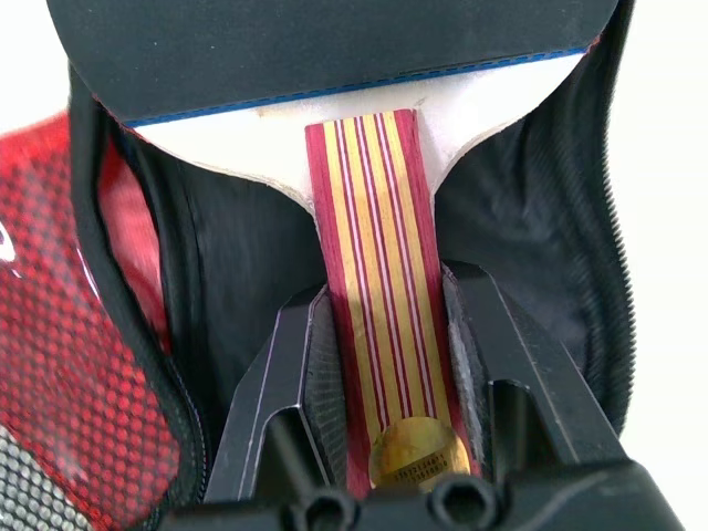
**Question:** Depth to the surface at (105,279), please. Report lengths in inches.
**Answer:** 4.4

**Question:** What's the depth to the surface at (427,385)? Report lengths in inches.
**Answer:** 3.4

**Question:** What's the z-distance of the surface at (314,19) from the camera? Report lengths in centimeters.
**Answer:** 9.3

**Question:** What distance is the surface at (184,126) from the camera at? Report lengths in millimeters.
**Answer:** 97

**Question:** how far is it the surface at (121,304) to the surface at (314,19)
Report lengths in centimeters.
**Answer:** 8.3

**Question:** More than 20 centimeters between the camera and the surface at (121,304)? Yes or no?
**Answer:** no

